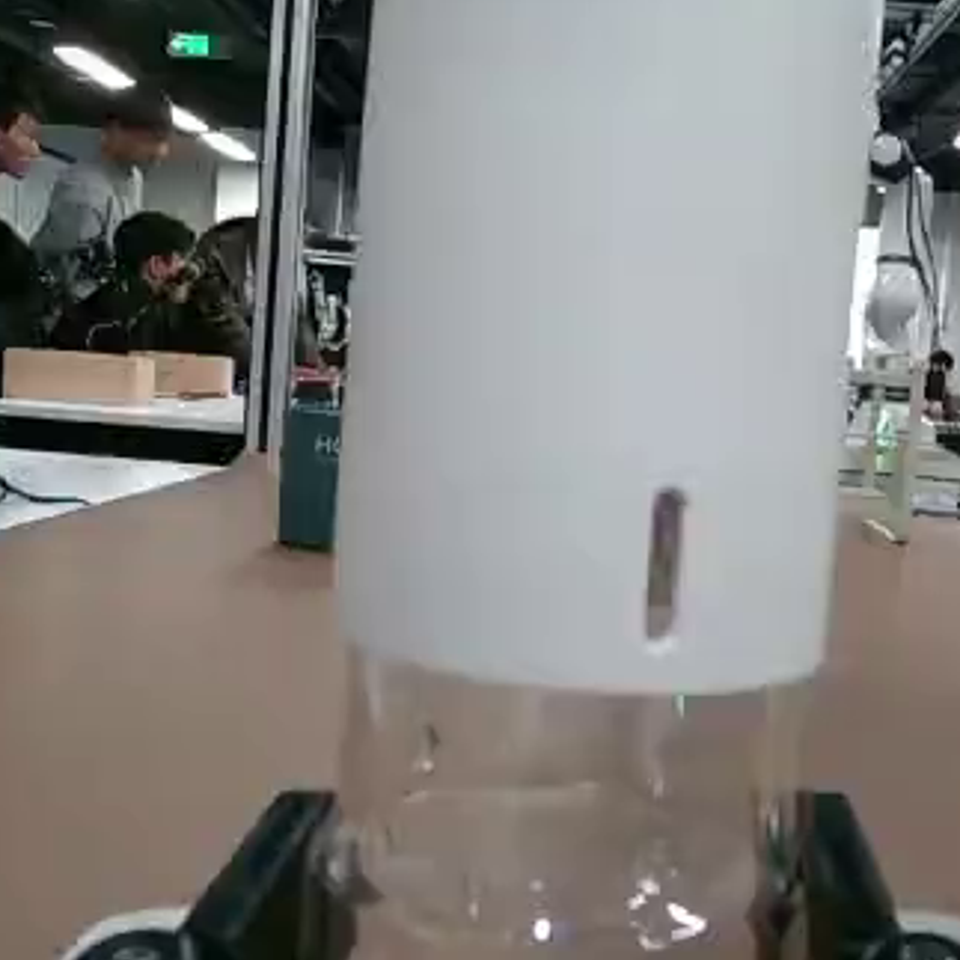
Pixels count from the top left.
Input: Report the horizontal and vertical correction that brings the gripper in line with the white lid at <622, 182>.
a: right by 0.8 centimetres; up by 8.2 centimetres
b: right by 0.8 centimetres; down by 8.2 centimetres
Output: a
Input: Tell me the distance from the viewpoint to the white lid at <622, 182>.
a: 19.4 centimetres
b: 10.6 centimetres
c: 3.2 centimetres
d: 5.8 centimetres
Output: b
